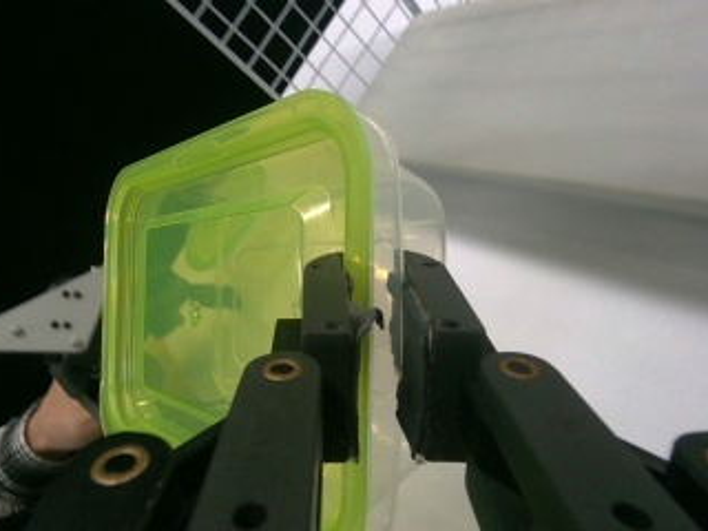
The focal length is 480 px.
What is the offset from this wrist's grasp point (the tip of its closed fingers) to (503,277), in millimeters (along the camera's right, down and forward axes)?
(79, 0, 157)

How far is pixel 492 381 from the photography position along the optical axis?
0.229 feet

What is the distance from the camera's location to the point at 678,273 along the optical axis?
0.699ft

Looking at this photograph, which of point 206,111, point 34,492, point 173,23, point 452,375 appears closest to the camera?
point 452,375

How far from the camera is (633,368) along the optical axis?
0.208 m

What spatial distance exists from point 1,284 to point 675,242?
1.264 m

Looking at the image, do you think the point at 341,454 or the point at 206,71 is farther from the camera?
the point at 206,71

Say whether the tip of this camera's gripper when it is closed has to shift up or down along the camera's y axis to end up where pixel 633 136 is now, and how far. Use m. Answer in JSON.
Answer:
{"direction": "up", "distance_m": 0.069}

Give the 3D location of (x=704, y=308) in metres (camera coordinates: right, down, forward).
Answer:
(0.142, 0.017, 0.201)

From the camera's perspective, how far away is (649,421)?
19.6 centimetres

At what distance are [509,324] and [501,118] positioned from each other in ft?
0.439

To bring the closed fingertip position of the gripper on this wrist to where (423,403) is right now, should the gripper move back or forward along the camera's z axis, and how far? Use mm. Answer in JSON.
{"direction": "back", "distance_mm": 33}

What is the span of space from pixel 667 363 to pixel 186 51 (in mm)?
1155

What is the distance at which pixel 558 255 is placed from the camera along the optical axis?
0.254 metres

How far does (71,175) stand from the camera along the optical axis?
1.053 m

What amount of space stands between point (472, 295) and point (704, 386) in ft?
0.373

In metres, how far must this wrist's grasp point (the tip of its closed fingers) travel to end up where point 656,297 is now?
0.164

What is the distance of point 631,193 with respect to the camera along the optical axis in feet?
0.751

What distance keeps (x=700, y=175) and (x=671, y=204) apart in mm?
15

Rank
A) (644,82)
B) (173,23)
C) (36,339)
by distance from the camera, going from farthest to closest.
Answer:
(173,23) → (36,339) → (644,82)

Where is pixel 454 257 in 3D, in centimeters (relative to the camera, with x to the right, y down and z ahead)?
(6.1, -0.5, 29.8)

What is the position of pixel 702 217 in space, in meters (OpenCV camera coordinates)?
(0.150, -0.021, 0.215)

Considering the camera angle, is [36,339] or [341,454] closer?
[341,454]

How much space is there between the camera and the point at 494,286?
271mm

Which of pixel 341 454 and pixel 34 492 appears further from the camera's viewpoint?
pixel 34 492

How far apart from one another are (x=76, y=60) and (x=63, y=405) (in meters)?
0.900

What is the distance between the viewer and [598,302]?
230mm
